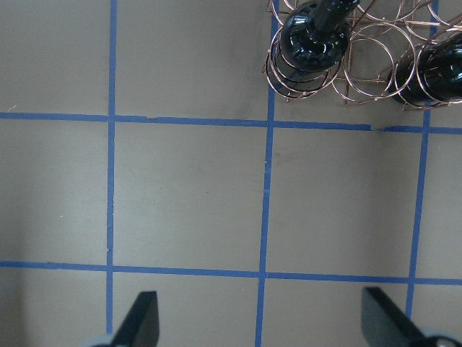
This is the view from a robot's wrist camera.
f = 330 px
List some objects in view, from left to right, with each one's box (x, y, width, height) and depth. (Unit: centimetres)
1. black wine bottle: [279, 0, 81, 73]; 32.4 cm
2. black wine bottle: [393, 33, 69, 72]; 36.8 cm

